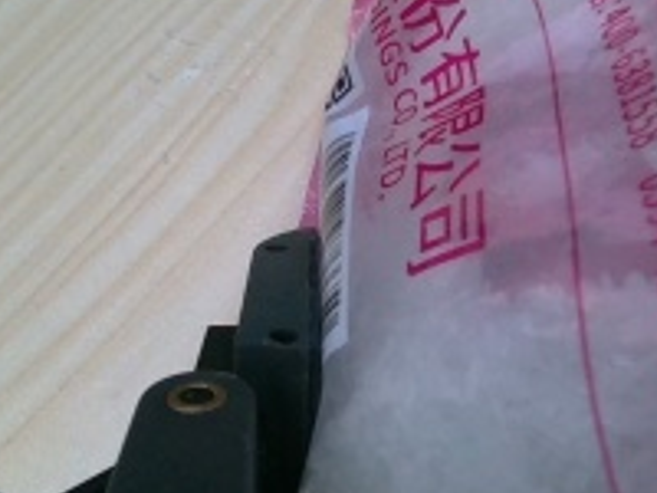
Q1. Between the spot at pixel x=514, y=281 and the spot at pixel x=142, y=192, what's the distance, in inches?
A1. About 4.3 in

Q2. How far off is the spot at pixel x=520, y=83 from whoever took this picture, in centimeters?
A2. About 9.0 cm

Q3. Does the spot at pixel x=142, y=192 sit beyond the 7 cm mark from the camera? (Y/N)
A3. Y

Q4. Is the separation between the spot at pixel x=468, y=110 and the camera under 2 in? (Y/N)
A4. N

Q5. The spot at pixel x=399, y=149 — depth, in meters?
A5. About 0.099 m

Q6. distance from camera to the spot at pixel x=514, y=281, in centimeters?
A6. About 7.2 cm

